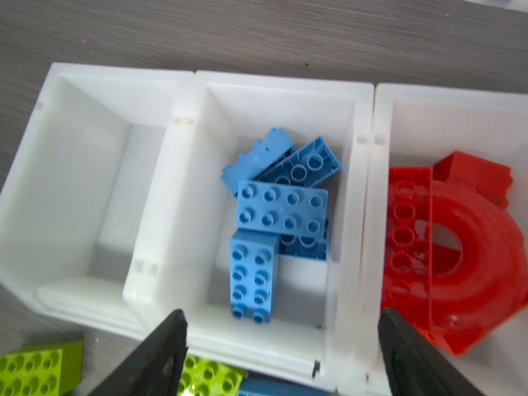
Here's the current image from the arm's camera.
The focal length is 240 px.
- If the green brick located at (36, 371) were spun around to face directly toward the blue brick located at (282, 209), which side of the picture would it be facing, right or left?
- Right
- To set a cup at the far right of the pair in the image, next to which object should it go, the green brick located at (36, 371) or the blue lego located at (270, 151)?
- The blue lego
